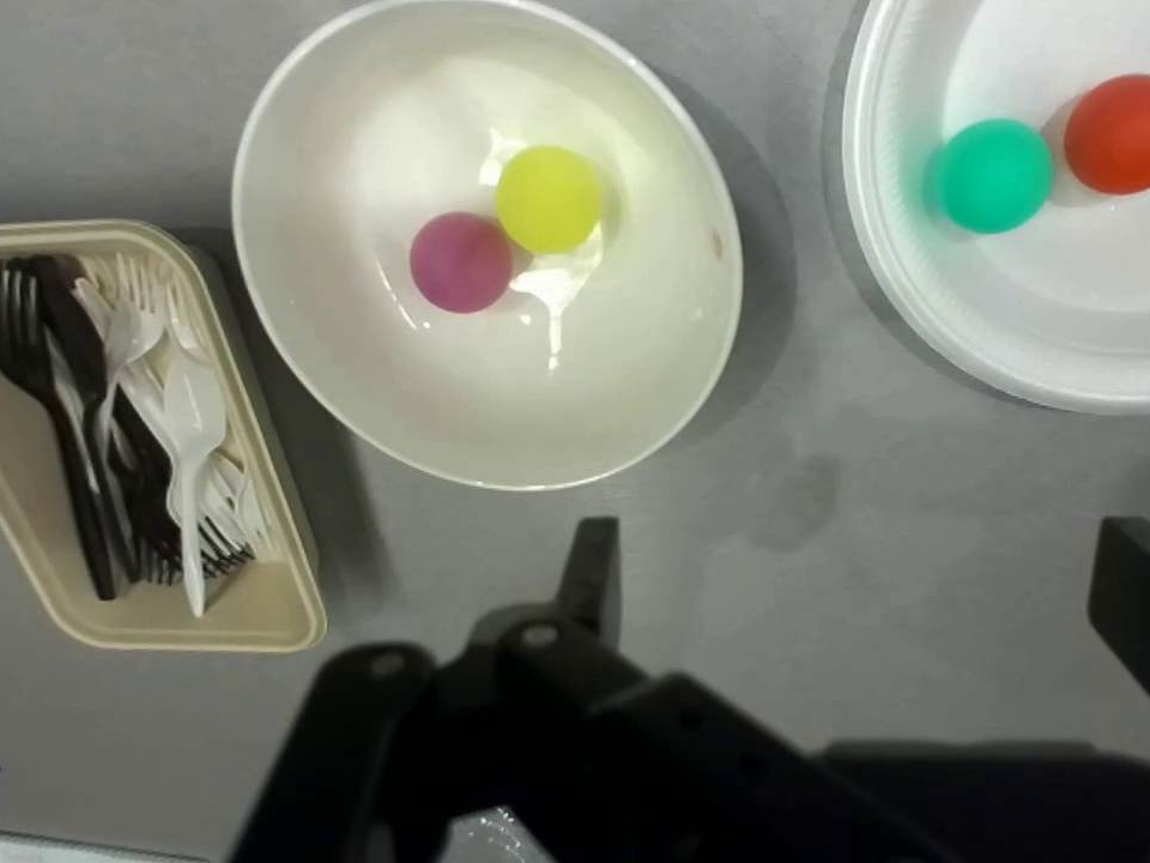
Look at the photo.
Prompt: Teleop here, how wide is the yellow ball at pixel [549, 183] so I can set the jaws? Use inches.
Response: 1.5

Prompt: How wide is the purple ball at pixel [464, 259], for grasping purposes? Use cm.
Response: 4.0

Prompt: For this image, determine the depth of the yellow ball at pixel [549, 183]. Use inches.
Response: 12.4

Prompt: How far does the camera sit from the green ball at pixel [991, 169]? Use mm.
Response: 307

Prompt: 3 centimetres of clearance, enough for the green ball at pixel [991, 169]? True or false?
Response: false

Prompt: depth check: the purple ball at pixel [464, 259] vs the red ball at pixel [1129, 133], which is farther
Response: purple ball

